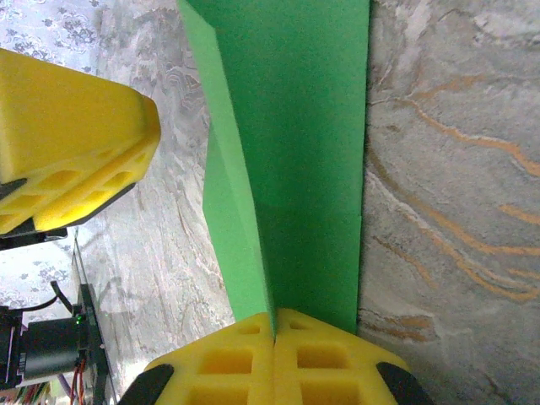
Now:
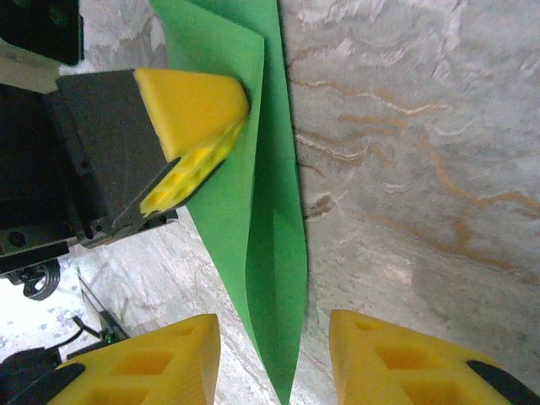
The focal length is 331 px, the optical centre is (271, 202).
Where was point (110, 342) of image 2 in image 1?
[77, 323]
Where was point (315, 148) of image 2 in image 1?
[429, 235]
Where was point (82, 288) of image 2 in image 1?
[74, 250]
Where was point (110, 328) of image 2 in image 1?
[84, 307]
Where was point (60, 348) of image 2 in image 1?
[25, 313]
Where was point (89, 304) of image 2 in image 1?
[75, 268]
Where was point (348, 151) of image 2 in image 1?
[499, 268]
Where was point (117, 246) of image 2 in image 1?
[117, 228]
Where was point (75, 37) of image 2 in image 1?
moved
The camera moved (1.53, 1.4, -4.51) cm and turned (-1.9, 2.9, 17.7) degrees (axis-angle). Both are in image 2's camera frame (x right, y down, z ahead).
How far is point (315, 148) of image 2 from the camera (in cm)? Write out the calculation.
Same point in image 1: (429, 235)
Lens distortion: small
With the camera's turn undone = (429, 235) rotated by (1.9, -2.9, -17.7) degrees = (410, 178)
Disparity in x = 410 - 315 = 95 px
Pixels from centre = 410 - 271 = 139 px
Depth = (focal length · move right - pixels from centre · move ahead) / disparity = (331 · 1.53 - 139 · (-4.51)) / 95 = (506.43 - (-626.89)) / 95 = 1133.32 / 95 = 11.9 cm
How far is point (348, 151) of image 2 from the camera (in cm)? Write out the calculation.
Same point in image 1: (499, 268)
Lens distortion: small
With the camera's turn undone = (499, 268) rotated by (1.9, -2.9, -17.7) degrees = (482, 188)
Disparity in x = 482 - 348 = 134 px
Pixels from centre = 482 - 271 = 211 px
Depth = (focal length · move right - pixels from centre · move ahead) / disparity = (331 · 1.53 - 211 · (-4.51)) / 134 = (506.43 - (-951.61)) / 134 = 1458.04 / 134 = 10.9 cm
